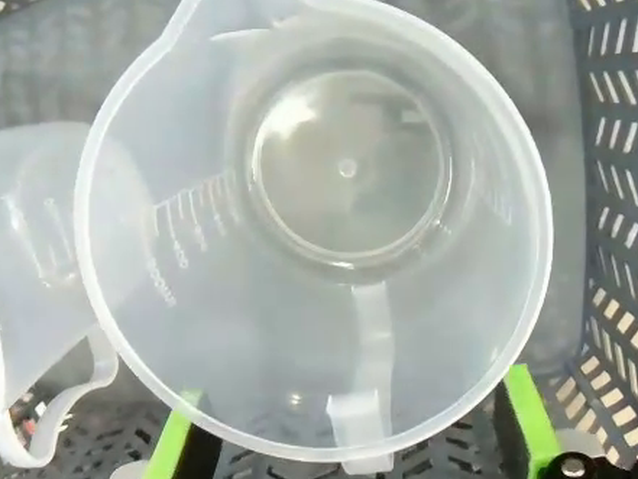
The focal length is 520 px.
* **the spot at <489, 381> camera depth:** 10 cm
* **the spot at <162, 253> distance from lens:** 13 cm
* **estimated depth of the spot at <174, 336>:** 12 cm
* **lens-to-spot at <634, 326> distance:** 16 cm
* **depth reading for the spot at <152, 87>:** 10 cm
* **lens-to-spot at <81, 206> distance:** 10 cm
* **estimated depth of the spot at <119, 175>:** 11 cm
